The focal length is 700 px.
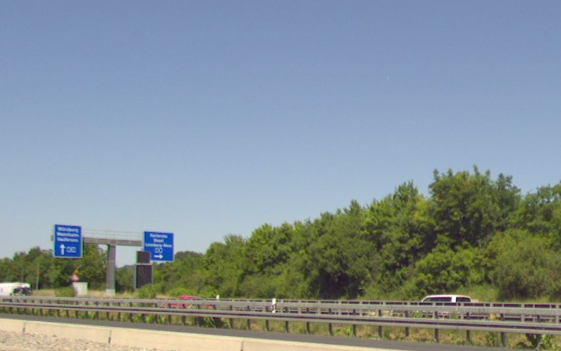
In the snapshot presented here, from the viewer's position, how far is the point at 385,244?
69893 millimetres

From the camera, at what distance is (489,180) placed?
204ft

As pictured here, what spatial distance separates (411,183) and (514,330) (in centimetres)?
5325

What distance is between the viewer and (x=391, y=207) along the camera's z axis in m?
73.4

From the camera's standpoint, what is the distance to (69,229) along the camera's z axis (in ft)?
272

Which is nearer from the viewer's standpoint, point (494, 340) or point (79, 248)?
point (494, 340)

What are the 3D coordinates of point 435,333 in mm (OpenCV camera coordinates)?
(5684, 5611, 25069)

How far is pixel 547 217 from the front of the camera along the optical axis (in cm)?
5509

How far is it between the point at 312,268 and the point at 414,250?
18045mm

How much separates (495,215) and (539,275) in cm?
973

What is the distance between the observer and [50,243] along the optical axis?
81593 millimetres

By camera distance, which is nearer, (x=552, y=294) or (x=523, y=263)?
(x=552, y=294)

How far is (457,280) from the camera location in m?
57.0

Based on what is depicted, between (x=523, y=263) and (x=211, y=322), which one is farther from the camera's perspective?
(x=523, y=263)

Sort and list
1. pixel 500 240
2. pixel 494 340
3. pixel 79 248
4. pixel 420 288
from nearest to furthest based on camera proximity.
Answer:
pixel 494 340, pixel 500 240, pixel 420 288, pixel 79 248

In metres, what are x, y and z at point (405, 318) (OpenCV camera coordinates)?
(4.31, 4.74, 23.67)

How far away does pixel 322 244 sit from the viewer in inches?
2922

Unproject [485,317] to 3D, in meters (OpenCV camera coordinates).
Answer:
(7.45, 4.97, 24.60)

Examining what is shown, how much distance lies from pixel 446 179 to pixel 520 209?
10139 mm

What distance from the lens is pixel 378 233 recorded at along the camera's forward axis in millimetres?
72830

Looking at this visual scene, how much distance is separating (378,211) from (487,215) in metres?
16.3

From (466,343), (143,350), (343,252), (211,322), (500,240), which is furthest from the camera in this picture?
(343,252)

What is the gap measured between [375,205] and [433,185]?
13.9 meters
